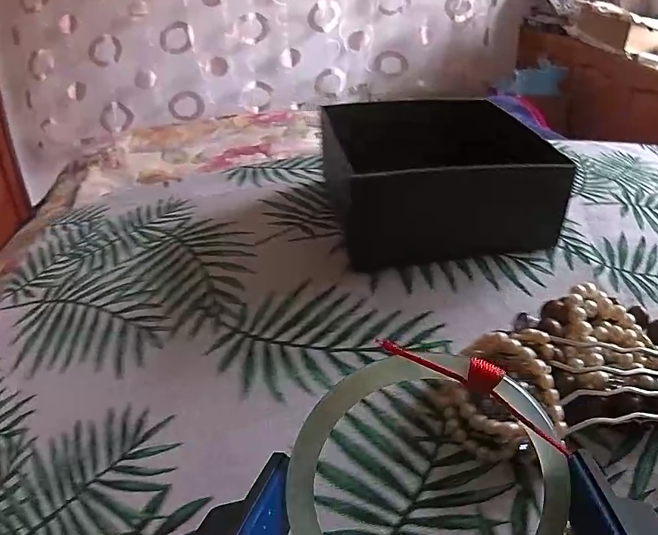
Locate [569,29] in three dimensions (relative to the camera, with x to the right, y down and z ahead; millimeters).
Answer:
(991, -1127, 1704)

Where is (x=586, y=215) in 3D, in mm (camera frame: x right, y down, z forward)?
(178, -42, 291)

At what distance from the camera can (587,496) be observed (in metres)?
0.081

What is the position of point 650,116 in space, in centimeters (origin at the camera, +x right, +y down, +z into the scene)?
(109.7, -59.8, 132.0)

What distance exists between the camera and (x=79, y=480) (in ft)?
0.525

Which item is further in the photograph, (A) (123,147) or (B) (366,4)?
(B) (366,4)

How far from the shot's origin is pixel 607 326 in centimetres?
18.3

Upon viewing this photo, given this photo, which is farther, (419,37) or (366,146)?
(419,37)

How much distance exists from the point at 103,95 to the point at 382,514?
7.170ft

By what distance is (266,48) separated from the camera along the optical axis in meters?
1.904

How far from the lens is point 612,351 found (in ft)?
0.555

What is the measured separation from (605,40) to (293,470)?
2.006m

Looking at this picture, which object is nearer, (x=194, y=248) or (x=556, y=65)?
(x=194, y=248)

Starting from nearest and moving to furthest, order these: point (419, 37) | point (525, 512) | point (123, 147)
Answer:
point (525, 512), point (123, 147), point (419, 37)

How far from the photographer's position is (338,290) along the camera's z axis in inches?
9.46

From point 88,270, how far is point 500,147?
29.4cm

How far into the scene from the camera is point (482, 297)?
22.8cm

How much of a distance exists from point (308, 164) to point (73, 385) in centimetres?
24.9

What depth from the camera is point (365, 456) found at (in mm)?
161

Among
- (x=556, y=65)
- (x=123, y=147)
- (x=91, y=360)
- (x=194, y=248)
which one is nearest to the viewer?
(x=91, y=360)

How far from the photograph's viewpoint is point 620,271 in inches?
9.36

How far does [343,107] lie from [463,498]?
0.262m

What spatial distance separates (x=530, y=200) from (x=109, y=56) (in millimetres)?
2085
